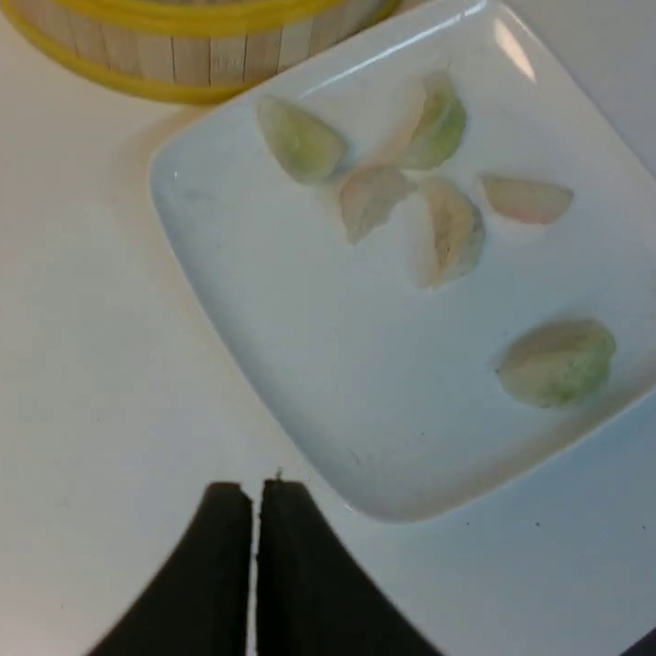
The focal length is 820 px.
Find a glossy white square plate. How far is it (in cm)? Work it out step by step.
Location: (367, 352)
Edges: (310, 61), (567, 446)
Apparent size = sqrt((567 - 310)**2 + (446 - 61)**2) = 463 px
Real size ~ 23.7 cm
Depth = focal length * real size / apparent size = 820 * 23.7 / 463 = 42.0 cm
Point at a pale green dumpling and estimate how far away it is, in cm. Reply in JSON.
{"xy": [553, 370], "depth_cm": 39.5}
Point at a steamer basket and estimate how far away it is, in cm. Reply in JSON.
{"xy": [169, 51], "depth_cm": 40.8}
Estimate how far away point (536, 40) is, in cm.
44.9
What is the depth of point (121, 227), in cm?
42.5
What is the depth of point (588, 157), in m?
0.448
